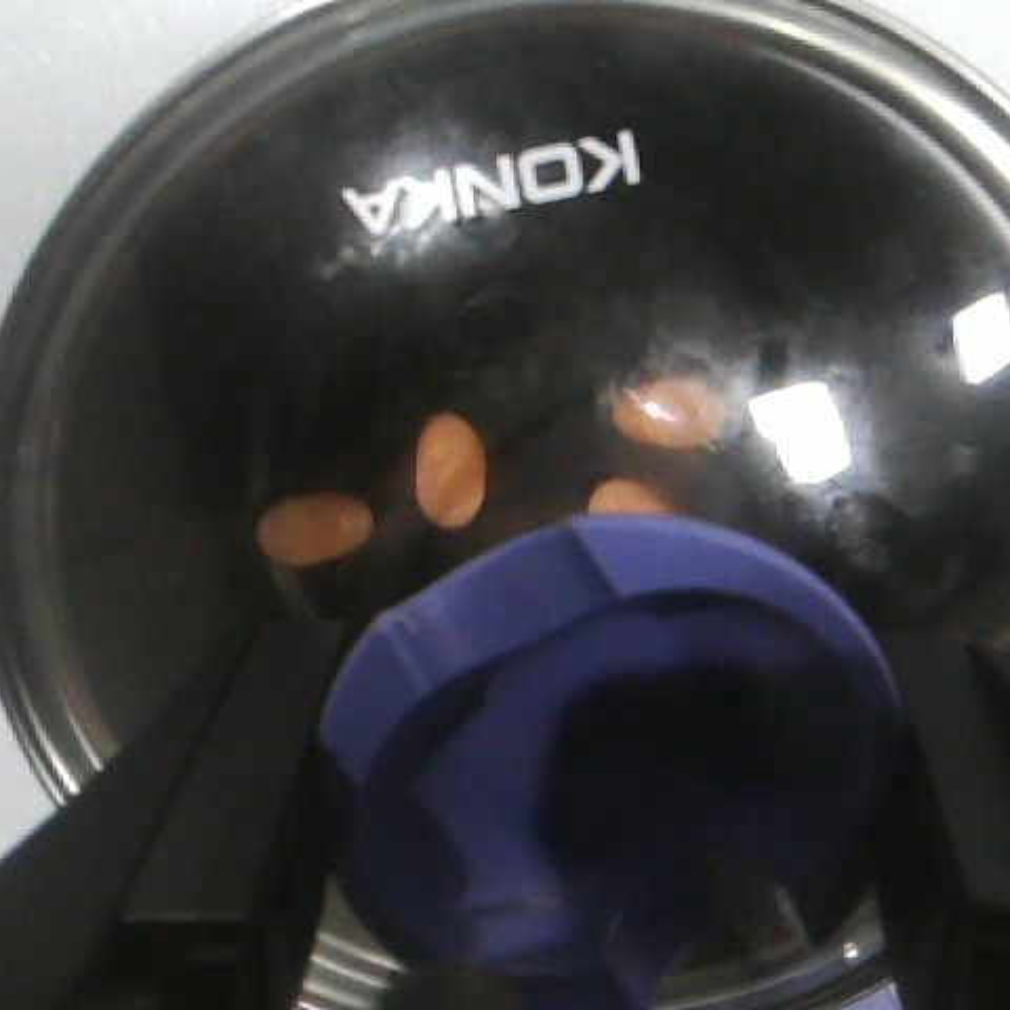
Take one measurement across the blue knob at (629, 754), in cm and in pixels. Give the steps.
Actual span ≈ 5.3 cm
Endpoints: (336, 871), (882, 655)
Span in the image = √((882 - 336)² + (871 - 655)²) = 587 px
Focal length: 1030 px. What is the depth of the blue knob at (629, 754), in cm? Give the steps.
Depth = focal length × actual span / span in the image = 1030 × 5.3 / 587 = 9.3 cm
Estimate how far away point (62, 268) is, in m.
0.162
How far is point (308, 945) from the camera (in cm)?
9.0
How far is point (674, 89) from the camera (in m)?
0.184
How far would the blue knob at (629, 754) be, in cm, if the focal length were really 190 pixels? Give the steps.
Depth = focal length × actual span / span in the image = 190 × 5.3 / 587 = 1.7 cm
